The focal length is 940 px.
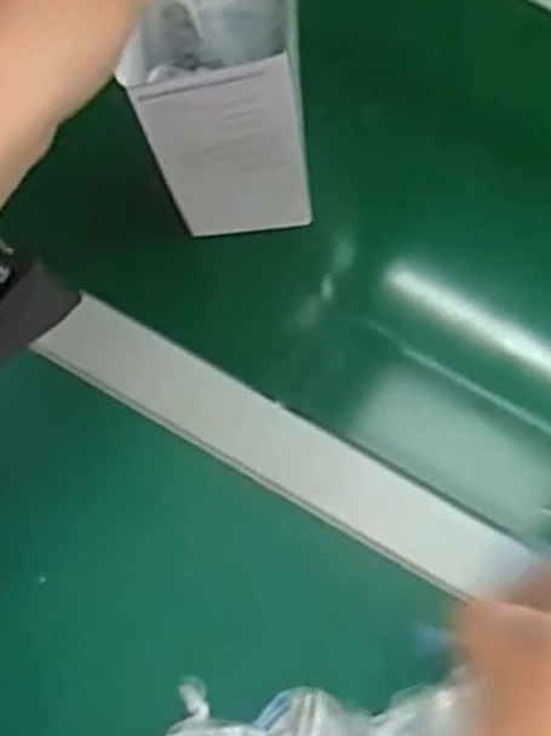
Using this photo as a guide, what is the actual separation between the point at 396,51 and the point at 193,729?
434 mm

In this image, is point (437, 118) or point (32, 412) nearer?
point (32, 412)

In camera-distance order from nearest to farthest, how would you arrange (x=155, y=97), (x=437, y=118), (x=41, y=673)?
1. (x=155, y=97)
2. (x=41, y=673)
3. (x=437, y=118)

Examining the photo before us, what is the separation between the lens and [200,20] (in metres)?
0.451

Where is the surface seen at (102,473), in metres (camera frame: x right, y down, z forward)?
(-0.094, 0.058, 0.519)

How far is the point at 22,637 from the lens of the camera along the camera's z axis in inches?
19.92

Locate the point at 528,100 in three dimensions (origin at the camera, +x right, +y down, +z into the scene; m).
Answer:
(0.165, -0.172, 0.621)

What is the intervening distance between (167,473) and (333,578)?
108 mm

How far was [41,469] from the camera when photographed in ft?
1.704

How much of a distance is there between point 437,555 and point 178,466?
0.497 ft

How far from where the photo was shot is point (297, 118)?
1.554 feet

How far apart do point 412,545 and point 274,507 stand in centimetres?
8.0

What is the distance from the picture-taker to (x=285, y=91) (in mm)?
446

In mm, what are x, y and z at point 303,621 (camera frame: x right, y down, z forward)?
(15, 138, 503)

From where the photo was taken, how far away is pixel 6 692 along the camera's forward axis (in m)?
0.497

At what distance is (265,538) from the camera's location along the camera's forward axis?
51.2 cm

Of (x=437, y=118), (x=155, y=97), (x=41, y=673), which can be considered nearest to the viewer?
(x=155, y=97)

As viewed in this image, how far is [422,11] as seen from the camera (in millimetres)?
629

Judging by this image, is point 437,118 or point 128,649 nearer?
point 128,649

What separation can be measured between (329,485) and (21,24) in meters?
0.283

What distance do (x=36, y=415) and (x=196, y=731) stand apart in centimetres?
18.9

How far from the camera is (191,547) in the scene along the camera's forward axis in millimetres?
514
